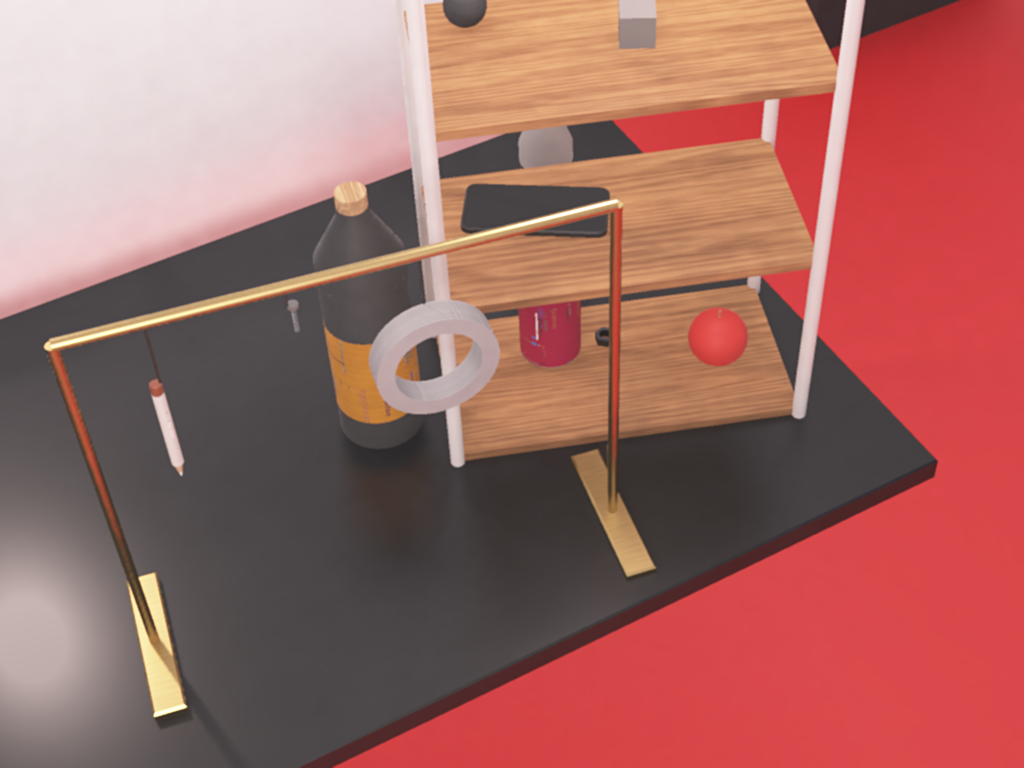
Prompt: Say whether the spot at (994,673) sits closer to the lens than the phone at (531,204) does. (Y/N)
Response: N.

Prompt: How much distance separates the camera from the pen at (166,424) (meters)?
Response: 1.32 m.

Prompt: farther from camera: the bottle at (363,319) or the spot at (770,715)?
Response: The spot at (770,715).

